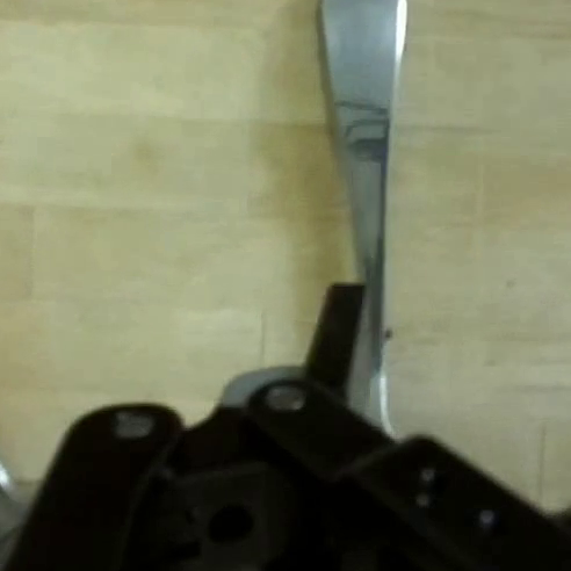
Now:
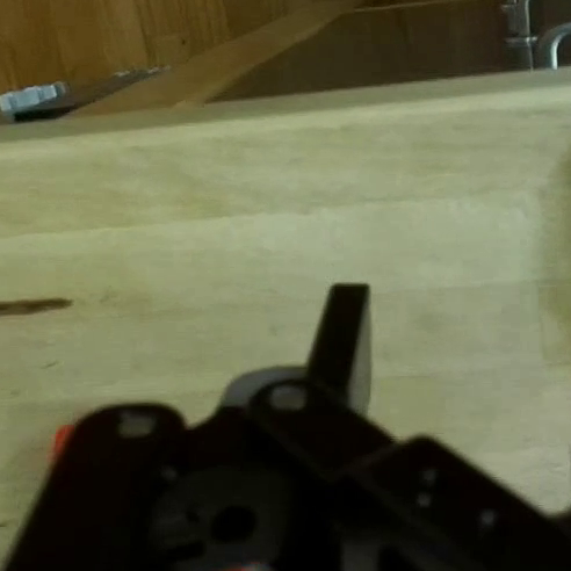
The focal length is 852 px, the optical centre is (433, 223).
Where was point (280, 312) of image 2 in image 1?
[8, 123]
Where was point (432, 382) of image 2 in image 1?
[139, 216]
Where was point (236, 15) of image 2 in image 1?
hidden
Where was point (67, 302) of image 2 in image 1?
out of view
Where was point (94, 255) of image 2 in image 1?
out of view
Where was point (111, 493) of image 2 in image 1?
on the gripper
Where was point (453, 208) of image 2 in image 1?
[184, 38]
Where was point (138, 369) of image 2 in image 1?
out of view
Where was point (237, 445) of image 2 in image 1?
on the gripper
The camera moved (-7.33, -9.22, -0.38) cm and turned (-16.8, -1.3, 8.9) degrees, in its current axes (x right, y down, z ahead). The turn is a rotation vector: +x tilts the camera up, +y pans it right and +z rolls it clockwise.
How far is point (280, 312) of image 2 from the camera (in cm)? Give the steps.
Match in image 1: (8, 123)
Lens distortion: small
Corrected for the turn = (8, 123) rotated by (16.8, 1.3, -8.9) degrees = (-28, -71)
Parallax in y = -71 − 312 = -383 px
Pixels from centre = -71 − 223 = -294 px
Depth = (focal length × move down − pixels from centre × move ahead) ÷ parallax = (852 × (-9.22) − (-294) × (-0.38)) ÷ (-383) = (-7855.44 − 111.72) ÷ (-383) = -7967.16 ÷ (-383) = 20.8 cm
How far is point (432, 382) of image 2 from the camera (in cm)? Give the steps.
Match in image 1: (139, 216)
Lens distortion: small
Corrected for the turn = (139, 216) rotated by (16.8, 1.3, -8.9) degrees = (132, 7)
Parallax in y = 7 − 382 = -375 px
Pixels from centre = 7 − 223 = -216 px
Depth = (focal length × move down − pixels from centre × move ahead) ÷ parallax = (852 × (-9.22) − (-216) × (-0.38)) ÷ (-375) = (-7855.44 − 82.08) ÷ (-375) = -7937.52 ÷ (-375) = 21.2 cm
